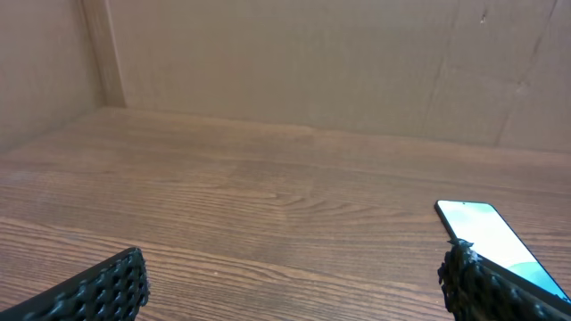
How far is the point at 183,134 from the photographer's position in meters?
0.567

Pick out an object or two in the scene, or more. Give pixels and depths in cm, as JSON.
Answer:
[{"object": "brown cardboard wall", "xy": [311, 61], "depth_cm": 55.8}]

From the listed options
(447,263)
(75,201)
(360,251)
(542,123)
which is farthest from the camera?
(542,123)

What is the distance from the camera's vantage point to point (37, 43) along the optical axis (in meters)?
0.530

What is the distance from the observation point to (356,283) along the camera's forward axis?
282 millimetres

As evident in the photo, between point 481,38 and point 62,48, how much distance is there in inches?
31.09

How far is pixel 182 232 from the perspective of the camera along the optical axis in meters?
0.336

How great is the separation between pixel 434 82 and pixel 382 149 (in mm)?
161

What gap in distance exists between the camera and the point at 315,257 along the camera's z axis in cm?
31.0

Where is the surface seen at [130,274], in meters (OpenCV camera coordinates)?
(-0.045, 0.033, 0.083)

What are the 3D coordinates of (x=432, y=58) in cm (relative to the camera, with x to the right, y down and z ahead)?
(26.4, -18.7, 52.1)

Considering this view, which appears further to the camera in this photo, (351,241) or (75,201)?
(75,201)

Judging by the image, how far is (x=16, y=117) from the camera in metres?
0.521

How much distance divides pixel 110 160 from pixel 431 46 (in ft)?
1.919

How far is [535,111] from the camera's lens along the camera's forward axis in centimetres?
53.4

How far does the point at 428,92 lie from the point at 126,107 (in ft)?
2.158

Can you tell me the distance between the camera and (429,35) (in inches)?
19.85

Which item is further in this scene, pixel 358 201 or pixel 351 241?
pixel 358 201
